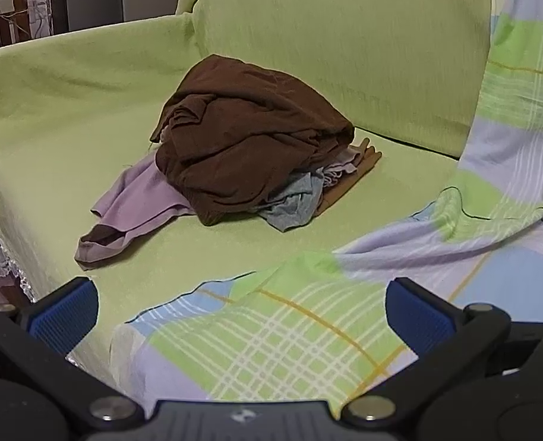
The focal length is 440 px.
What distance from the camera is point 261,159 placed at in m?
0.506

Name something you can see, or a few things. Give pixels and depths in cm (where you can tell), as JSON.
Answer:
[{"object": "lilac garment", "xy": [135, 208]}, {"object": "checked sheet", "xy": [301, 327]}, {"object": "crumpled brown garment", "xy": [248, 142], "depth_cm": 51.9}, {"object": "green-covered sofa seat", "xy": [46, 125], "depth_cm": 82.9}]

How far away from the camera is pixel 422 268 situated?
0.391 metres

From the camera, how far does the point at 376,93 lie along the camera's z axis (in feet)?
2.217

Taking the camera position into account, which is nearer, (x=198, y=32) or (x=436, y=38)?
(x=436, y=38)

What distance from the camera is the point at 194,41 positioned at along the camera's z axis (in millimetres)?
1016

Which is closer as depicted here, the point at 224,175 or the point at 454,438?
the point at 454,438

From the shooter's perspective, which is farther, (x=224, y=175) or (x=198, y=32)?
(x=198, y=32)

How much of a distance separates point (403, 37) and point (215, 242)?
40.5 centimetres

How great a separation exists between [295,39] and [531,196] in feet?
1.593

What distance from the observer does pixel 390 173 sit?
0.619m

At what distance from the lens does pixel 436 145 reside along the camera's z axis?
0.625m

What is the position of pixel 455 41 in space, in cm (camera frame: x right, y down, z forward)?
(25.8, -23.8, 55.6)

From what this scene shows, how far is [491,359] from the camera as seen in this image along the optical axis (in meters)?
0.083

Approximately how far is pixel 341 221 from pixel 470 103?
24.9 centimetres

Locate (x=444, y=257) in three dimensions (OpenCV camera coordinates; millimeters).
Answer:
(157, 36, 394)

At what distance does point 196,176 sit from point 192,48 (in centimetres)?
63.7

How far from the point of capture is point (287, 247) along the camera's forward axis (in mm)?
491
